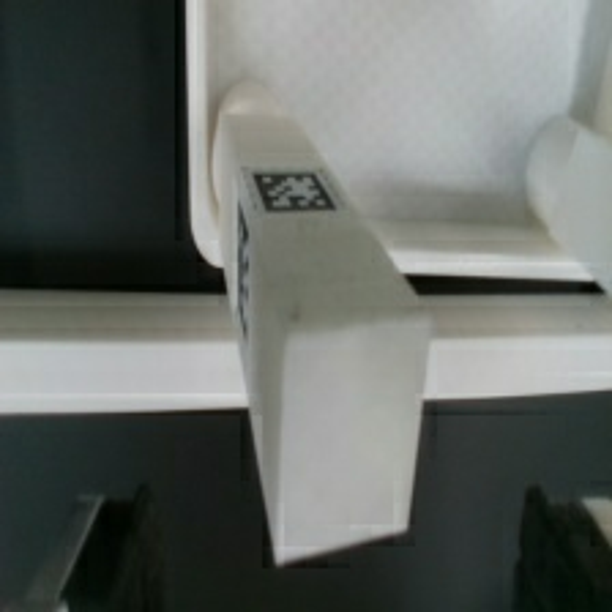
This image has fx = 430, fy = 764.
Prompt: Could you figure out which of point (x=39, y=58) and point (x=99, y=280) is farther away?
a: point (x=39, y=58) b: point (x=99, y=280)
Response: b

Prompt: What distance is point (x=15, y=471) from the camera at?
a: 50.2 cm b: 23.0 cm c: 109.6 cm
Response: b

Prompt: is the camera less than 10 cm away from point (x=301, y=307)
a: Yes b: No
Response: a

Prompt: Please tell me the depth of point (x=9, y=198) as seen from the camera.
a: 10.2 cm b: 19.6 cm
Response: b

